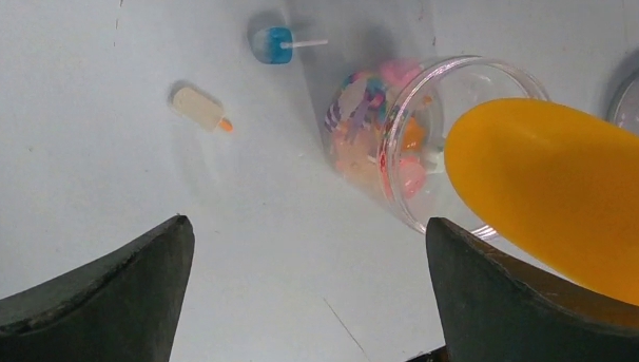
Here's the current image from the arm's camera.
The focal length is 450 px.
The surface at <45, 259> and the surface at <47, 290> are 19.1 centimeters apart.
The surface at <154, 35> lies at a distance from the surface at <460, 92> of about 18.9 centimeters.
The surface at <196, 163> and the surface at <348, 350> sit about 16.9 centimeters from each other.
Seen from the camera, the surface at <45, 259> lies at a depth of 24.8 centimeters.
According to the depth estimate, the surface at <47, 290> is 8.6 centimeters from the camera.
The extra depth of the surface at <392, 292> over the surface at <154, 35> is 8.0 centimeters.
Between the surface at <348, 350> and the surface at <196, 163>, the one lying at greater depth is the surface at <348, 350>.
